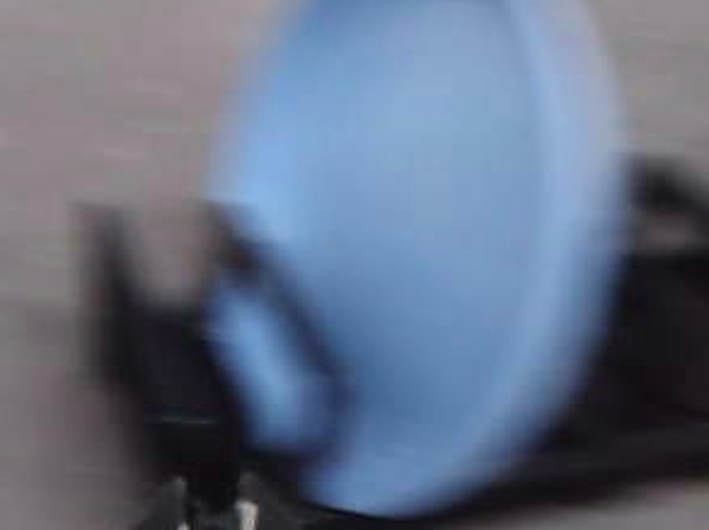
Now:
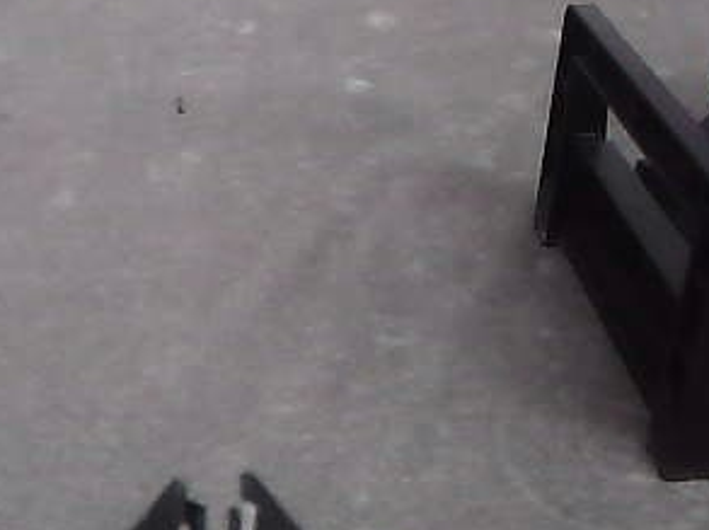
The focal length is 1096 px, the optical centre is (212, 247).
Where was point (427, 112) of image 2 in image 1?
[17, 242]
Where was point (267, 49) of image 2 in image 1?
out of view
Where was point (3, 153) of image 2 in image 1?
out of view
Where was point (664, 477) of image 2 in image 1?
out of view
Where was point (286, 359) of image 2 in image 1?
out of view
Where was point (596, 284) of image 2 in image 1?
[133, 416]
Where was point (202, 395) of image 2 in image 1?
out of view
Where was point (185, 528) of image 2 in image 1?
on the gripper
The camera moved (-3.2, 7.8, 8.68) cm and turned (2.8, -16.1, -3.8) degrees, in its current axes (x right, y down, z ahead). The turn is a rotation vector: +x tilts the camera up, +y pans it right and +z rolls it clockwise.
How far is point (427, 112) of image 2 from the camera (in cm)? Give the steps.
In image 1: (17, 242)
Lens distortion: small
Corrected for the turn = (17, 242) rotated by (-2.8, 16.1, 3.8) degrees = (326, 293)
Shift in y = 293 - 112 = 181 px
Pixels from centre = 293 - 247 = 46 px
Depth = (focal length * move down - pixels from centre * move ahead) / shift = (1096 * 7.8 - 46 * 8.68) / 181 = (8548.8 - 399.28) / 181 = 8149.52 / 181 = 45.0 cm
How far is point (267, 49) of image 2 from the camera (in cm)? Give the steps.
In image 1: out of view, so can't triangulate
Estimated depth: about 51.3 cm
